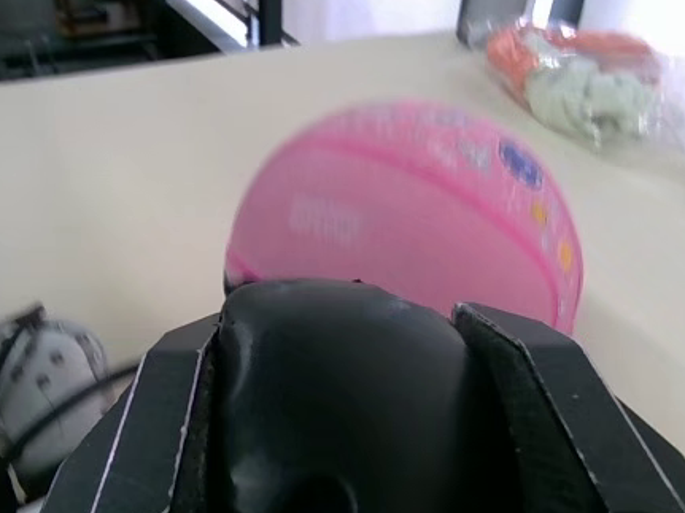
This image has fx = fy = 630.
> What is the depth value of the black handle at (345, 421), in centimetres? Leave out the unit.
6.6
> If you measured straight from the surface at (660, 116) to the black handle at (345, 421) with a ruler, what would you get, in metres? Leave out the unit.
0.621
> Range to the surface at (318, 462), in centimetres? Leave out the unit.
6.4
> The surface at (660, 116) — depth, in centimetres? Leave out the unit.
59.7
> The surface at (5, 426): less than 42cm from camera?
Yep
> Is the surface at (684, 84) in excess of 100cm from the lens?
Nope
